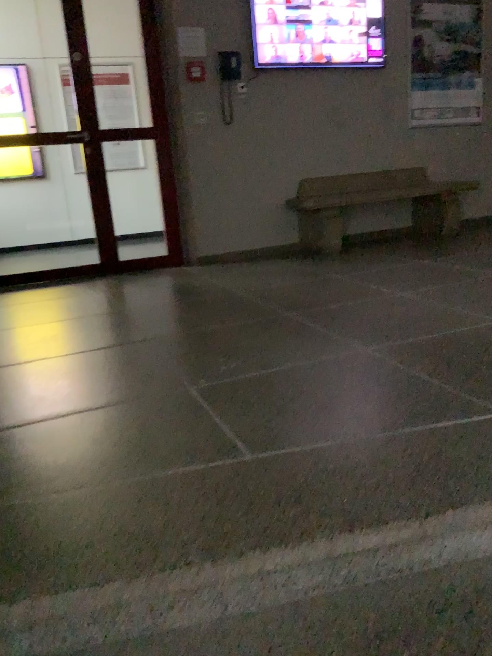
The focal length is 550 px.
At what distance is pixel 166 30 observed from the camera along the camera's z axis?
4.11 metres

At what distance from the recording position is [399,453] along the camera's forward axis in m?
1.38

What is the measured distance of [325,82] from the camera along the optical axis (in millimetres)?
4684

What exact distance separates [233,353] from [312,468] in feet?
3.07

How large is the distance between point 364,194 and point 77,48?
2.44 m

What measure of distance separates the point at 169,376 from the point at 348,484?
3.06ft

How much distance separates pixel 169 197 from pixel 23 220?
114 centimetres

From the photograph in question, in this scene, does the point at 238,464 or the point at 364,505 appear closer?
the point at 364,505

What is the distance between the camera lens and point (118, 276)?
4145 mm

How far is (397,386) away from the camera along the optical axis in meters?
1.78

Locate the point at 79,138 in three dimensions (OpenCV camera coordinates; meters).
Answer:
(-1.25, -1.38, 4.14)

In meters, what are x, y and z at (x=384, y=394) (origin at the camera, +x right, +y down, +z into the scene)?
(0.44, 0.23, 1.73)

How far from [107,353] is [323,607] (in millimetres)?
1493

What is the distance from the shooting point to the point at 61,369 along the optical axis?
2.20m

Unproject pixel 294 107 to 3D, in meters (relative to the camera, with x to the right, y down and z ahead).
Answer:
(0.42, -1.81, 4.66)

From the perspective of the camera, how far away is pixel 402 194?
4559mm

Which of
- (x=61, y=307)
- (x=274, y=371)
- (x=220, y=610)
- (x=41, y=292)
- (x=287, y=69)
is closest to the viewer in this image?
(x=220, y=610)

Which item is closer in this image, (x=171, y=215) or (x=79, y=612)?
(x=79, y=612)

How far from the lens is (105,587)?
103 centimetres

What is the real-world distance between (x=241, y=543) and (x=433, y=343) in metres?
1.33

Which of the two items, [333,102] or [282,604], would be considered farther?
[333,102]

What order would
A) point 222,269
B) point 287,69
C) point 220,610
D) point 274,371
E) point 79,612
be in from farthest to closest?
point 287,69, point 222,269, point 274,371, point 220,610, point 79,612

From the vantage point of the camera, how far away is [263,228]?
476 cm
